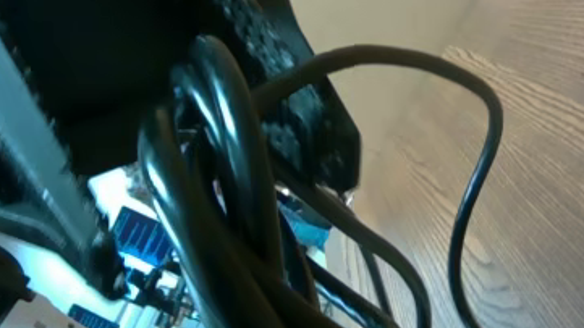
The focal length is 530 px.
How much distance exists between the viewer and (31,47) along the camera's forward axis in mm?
131

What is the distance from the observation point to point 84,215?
0.295 feet

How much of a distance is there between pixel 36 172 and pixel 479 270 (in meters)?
0.478

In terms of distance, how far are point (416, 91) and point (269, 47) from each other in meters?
0.826

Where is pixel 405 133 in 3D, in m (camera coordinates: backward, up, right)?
(-0.868, 0.051, 0.187)

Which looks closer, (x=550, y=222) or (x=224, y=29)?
(x=224, y=29)

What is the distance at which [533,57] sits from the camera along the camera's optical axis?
1.960 ft

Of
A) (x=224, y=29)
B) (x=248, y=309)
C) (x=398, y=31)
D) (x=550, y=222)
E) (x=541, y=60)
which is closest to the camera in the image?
(x=248, y=309)

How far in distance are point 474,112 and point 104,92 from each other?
0.599 metres

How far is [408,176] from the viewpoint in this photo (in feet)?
2.524

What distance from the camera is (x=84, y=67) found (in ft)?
0.455

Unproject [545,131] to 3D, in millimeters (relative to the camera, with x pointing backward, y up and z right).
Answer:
(-507, 32, 247)

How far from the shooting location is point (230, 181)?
8.0 cm

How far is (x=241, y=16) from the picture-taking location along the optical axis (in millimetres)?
129

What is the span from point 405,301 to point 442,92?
0.344m

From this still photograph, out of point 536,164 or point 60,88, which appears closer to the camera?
point 60,88

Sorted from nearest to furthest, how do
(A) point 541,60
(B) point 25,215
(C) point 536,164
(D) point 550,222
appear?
(B) point 25,215, (D) point 550,222, (C) point 536,164, (A) point 541,60

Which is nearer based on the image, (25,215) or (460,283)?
(25,215)

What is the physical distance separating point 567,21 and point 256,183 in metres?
0.592

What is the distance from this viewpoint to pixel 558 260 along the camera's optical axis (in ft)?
1.352

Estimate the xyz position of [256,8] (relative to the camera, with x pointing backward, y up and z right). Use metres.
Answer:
(-0.123, 0.036, -0.008)

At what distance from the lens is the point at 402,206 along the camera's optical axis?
2.453 ft

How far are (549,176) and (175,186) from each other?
46.9 centimetres
